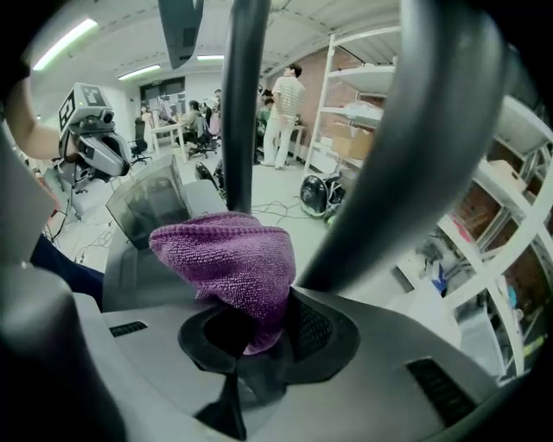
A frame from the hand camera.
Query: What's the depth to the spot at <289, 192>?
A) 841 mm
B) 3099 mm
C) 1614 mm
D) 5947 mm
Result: C
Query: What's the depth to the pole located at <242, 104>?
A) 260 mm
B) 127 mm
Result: B
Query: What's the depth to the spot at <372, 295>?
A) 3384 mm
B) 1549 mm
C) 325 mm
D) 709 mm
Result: D
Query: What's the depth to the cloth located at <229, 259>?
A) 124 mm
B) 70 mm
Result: B
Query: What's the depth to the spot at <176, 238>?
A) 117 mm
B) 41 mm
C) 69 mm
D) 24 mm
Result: C
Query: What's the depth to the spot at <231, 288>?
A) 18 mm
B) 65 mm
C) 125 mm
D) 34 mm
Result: B
